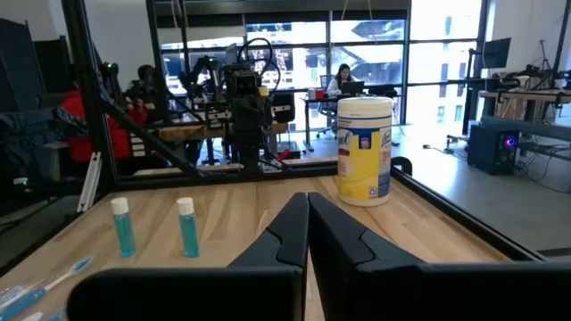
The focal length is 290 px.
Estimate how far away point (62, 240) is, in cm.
50.5
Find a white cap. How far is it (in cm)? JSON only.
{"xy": [185, 201], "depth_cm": 42.8}
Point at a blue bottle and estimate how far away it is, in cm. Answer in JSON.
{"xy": [119, 204], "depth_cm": 43.9}
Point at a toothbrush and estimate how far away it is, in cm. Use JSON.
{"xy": [37, 294], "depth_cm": 36.9}
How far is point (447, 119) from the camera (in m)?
4.872
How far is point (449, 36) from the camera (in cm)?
457.6
